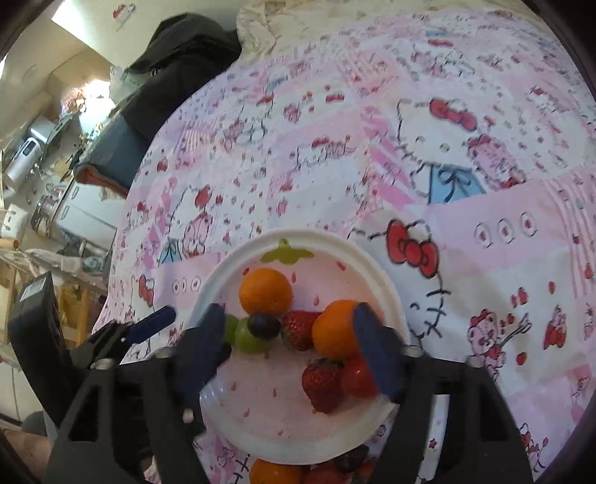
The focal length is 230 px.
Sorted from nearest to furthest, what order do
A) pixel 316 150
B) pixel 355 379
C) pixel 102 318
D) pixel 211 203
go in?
1. pixel 355 379
2. pixel 316 150
3. pixel 211 203
4. pixel 102 318

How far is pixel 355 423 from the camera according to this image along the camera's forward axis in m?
0.118

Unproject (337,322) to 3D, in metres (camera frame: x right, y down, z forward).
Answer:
(0.030, 0.046, 0.135)

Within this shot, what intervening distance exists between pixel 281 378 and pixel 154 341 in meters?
0.197

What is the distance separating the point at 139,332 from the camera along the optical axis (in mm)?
168

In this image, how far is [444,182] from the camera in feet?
0.477

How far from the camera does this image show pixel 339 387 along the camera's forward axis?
12.8 cm

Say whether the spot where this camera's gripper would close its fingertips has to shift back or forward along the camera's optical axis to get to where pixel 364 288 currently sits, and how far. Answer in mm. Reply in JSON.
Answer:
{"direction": "forward", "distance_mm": 28}

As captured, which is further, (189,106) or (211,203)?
(189,106)

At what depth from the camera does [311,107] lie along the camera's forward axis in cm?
27.3

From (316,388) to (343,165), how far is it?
19.2 cm

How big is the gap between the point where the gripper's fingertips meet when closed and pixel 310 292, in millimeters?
62

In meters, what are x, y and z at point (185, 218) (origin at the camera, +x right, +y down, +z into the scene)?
(-0.146, -0.041, 0.302)

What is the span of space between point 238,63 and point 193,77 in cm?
24.7

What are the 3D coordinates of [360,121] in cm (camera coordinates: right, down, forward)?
(8.0, -13.9, 21.9)

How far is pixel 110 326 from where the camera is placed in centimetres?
16.0

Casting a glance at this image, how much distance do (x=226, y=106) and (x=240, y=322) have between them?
0.434m

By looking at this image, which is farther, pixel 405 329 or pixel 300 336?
pixel 300 336

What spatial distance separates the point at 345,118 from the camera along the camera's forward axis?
23.3 centimetres

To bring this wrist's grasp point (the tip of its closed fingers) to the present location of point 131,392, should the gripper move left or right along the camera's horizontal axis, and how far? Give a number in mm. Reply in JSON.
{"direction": "left", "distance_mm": 63}

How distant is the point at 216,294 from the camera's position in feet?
0.722

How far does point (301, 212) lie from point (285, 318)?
96 mm

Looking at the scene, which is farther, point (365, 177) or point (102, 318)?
point (102, 318)

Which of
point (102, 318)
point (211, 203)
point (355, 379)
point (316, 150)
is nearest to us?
point (355, 379)

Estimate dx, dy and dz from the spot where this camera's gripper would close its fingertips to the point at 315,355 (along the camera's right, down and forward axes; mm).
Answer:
(20, 49, 37)

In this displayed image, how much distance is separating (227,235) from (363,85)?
26.1 cm

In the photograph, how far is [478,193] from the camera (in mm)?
126
